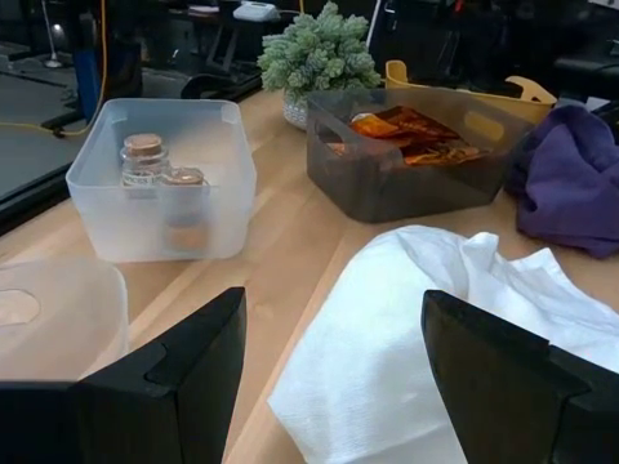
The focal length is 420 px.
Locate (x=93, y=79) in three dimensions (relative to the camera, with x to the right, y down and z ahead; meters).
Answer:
(-1.395, -0.987, 2.615)

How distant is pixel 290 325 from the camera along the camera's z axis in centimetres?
27.9

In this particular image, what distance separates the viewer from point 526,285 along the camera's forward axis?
330 millimetres

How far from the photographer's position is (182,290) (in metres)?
0.293

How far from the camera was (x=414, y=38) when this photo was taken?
3.509 feet

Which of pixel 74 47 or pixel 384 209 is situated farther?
pixel 74 47

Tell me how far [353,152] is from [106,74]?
275.8cm

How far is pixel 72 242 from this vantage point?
0.320 meters

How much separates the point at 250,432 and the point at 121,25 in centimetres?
292.4

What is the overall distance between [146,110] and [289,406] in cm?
34.0

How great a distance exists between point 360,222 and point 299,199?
6.6cm

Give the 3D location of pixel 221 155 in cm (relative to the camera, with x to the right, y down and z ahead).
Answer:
(-9.6, -8.3, 45.0)

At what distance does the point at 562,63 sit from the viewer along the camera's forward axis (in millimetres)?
933

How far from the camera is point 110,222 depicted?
0.922ft

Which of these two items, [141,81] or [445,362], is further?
[141,81]

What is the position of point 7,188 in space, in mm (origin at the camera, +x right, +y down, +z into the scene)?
(-1573, -225, 2071)

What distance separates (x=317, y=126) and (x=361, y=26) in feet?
0.610

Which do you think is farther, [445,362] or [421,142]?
[421,142]

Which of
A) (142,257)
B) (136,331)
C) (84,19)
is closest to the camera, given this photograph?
(136,331)

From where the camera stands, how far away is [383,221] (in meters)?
0.396

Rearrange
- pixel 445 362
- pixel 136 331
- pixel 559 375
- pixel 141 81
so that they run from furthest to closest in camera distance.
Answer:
pixel 141 81, pixel 136 331, pixel 445 362, pixel 559 375

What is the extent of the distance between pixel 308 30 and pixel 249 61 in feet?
9.185

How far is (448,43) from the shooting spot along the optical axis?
1013mm
